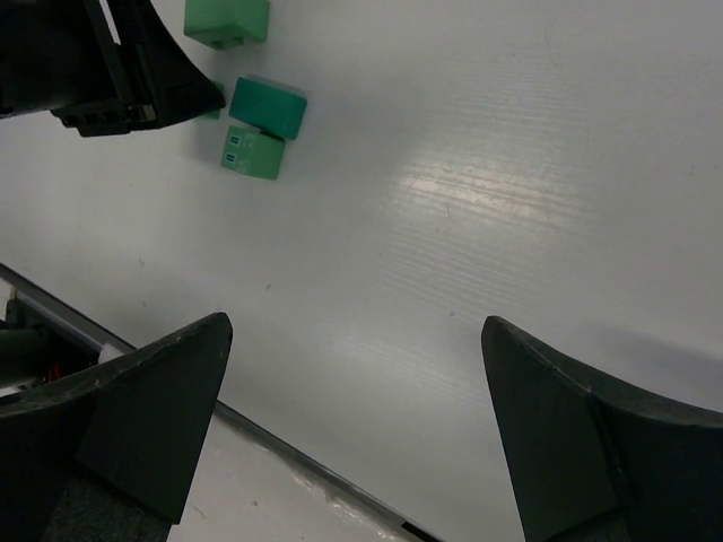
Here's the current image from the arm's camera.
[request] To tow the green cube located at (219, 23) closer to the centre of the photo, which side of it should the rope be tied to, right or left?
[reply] right
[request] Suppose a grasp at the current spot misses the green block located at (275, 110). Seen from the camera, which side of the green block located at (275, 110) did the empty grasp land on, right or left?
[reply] right
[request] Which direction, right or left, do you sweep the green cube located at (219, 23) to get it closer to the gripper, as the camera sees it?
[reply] right
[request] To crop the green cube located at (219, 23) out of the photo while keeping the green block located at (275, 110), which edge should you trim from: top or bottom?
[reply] top
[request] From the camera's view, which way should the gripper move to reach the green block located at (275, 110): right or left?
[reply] left
